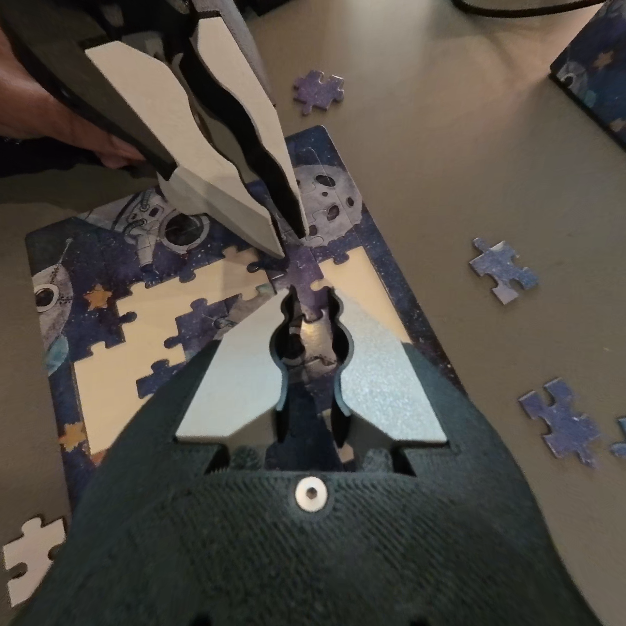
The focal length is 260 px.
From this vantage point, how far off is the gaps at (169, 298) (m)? About 0.162 metres
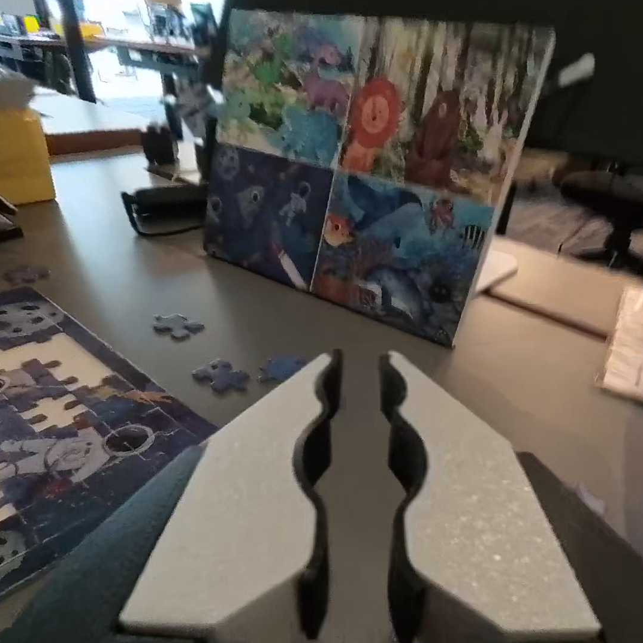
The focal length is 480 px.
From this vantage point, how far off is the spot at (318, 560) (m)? About 0.068 metres
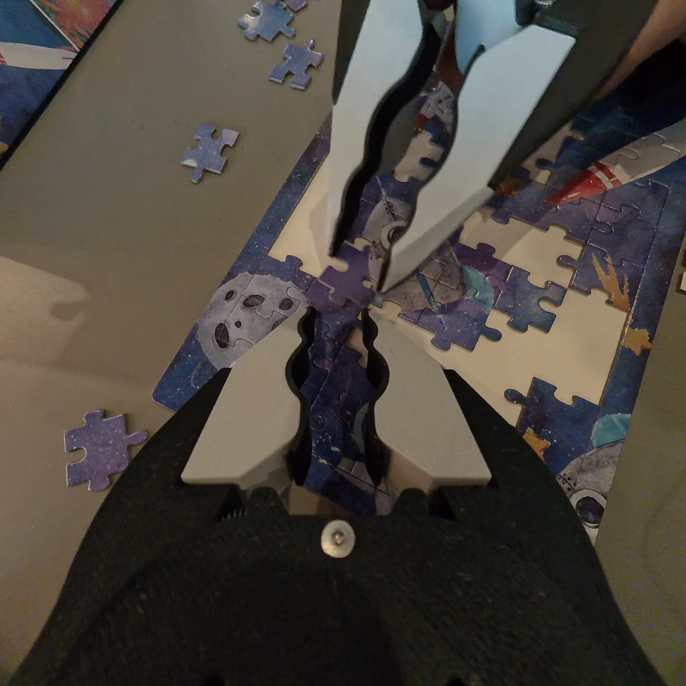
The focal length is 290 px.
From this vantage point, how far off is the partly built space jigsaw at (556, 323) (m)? About 0.150 metres
